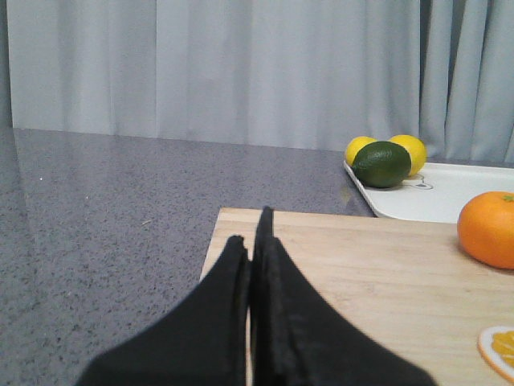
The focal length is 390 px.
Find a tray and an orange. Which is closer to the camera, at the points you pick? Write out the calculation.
Tray: pixel (434, 195), depth ≈ 56.1 cm
Orange: pixel (486, 219), depth ≈ 33.5 cm
Depths: 33.5 < 56.1
Closer: orange
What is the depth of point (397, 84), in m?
0.749
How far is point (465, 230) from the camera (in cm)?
34.9
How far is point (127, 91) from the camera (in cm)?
76.5
